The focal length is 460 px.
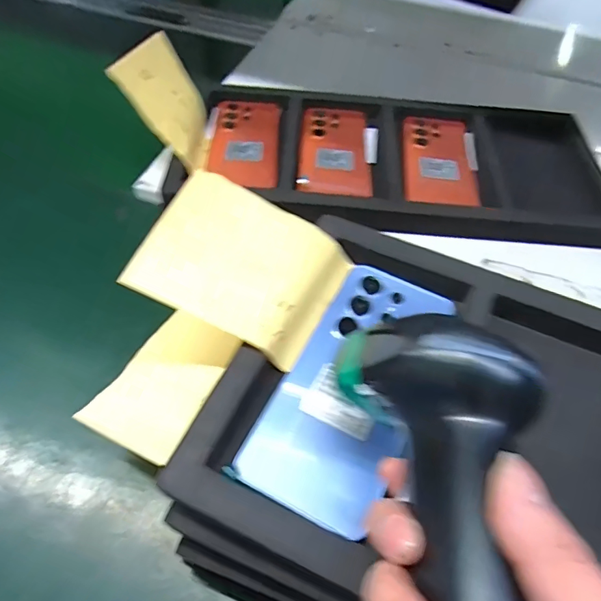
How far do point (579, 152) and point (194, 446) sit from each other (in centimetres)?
57.2

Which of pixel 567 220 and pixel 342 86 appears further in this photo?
pixel 342 86

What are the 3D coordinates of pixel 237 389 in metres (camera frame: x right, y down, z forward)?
(-0.036, 0.051, 0.265)

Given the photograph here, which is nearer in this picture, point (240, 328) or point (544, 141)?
point (240, 328)

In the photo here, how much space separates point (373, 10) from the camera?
2.772ft

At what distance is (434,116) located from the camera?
591 millimetres

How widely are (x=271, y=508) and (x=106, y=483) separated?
171 millimetres

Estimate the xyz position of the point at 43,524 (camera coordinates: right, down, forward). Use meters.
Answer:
(-0.182, 0.158, 0.327)

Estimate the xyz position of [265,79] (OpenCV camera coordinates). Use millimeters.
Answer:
(-52, -325, 680)

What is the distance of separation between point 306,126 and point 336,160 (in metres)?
0.069

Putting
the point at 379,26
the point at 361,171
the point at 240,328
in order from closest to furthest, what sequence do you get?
1. the point at 240,328
2. the point at 361,171
3. the point at 379,26

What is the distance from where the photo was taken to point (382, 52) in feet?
2.480

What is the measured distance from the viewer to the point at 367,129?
22.83 inches

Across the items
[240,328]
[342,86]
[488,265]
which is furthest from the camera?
[342,86]

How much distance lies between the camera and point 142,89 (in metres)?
0.477

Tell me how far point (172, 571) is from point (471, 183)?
481 mm

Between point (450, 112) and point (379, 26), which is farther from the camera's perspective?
point (379, 26)

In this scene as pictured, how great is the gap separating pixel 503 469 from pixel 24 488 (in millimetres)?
345

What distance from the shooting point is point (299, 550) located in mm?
236

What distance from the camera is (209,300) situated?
0.274 metres

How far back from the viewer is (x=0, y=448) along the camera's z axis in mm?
360

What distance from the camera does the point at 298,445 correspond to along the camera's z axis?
0.847 feet

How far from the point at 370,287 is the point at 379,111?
1.189 feet
